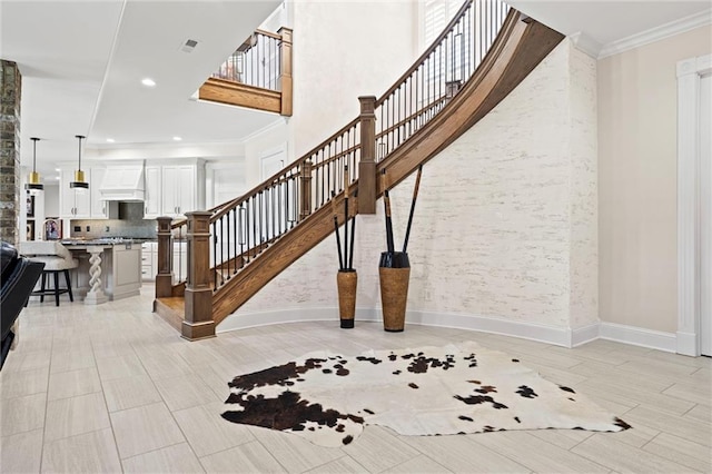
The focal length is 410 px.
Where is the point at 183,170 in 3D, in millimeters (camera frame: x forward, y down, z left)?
(8570, -1385, 3619)

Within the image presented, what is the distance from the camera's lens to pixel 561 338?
11.8ft

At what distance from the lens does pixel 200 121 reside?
6852 mm

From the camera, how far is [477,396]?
244 centimetres

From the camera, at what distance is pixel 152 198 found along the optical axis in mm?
8633

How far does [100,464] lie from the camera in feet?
5.74

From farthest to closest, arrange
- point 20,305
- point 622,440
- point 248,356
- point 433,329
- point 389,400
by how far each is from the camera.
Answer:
1. point 433,329
2. point 248,356
3. point 389,400
4. point 622,440
5. point 20,305

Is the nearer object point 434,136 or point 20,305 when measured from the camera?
point 20,305

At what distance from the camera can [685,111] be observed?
3348mm

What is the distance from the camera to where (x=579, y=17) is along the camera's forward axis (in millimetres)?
3279

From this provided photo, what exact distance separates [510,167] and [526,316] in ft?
4.72

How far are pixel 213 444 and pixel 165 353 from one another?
5.82ft

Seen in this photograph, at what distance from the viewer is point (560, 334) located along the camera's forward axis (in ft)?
11.9

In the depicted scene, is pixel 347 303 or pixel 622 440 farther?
pixel 347 303

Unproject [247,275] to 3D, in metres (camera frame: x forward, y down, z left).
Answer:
(4.32, 0.41, 1.14)

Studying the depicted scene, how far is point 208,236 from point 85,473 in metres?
2.58

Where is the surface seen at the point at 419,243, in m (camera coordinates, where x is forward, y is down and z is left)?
(4.52, 0.07, -0.71)

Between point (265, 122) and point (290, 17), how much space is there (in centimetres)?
167

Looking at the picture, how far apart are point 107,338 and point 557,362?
402 centimetres

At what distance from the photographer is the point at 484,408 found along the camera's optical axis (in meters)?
2.28

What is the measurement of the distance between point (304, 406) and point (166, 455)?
2.40 ft

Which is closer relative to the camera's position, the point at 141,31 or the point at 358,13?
the point at 141,31

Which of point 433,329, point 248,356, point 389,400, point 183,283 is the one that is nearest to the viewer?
point 389,400
